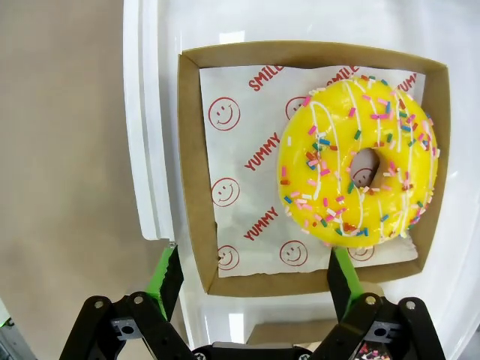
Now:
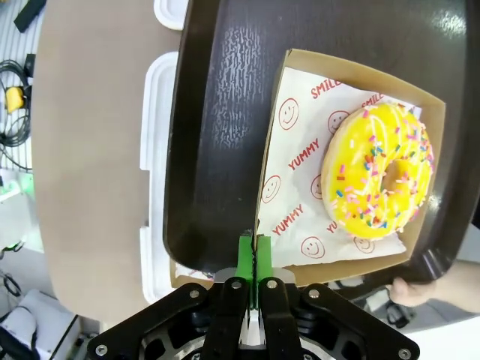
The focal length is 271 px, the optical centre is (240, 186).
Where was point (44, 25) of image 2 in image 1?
out of view
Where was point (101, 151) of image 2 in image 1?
[59, 198]
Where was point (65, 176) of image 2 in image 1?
[17, 250]
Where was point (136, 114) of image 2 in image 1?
[115, 102]
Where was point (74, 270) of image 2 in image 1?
out of view
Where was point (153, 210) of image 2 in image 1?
[193, 317]
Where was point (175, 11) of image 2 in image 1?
out of view
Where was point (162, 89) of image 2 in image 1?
[172, 22]
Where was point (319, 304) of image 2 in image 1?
on the gripper
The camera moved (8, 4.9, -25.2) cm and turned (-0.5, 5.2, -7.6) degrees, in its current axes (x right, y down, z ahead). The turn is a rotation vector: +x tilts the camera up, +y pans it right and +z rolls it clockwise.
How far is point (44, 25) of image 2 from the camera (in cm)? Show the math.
Match in image 1: out of view, so can't triangulate
Depth by eye ~ 34.0 cm
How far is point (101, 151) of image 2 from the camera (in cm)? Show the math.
Match in image 1: (59, 198)
Lens distortion: too large to triangulate
Depth by eye ~ 41.6 cm
